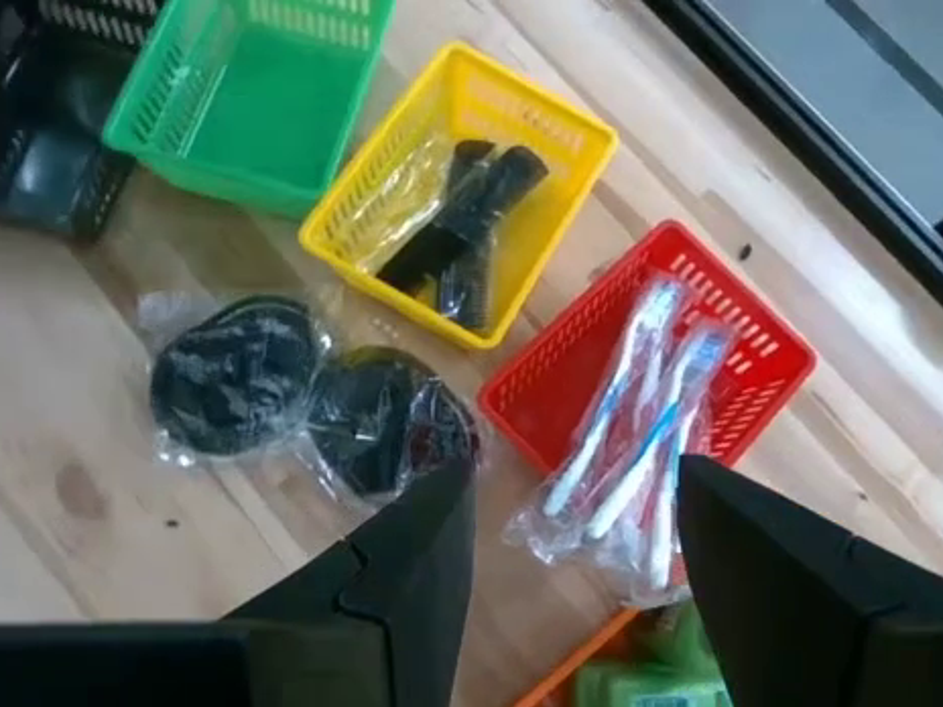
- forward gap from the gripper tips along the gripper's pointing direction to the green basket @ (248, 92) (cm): 34.2
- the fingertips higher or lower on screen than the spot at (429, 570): higher
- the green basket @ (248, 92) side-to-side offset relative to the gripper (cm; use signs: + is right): -17.9
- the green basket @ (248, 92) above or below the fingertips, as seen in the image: above
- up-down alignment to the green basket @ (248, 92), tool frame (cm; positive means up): 7.2
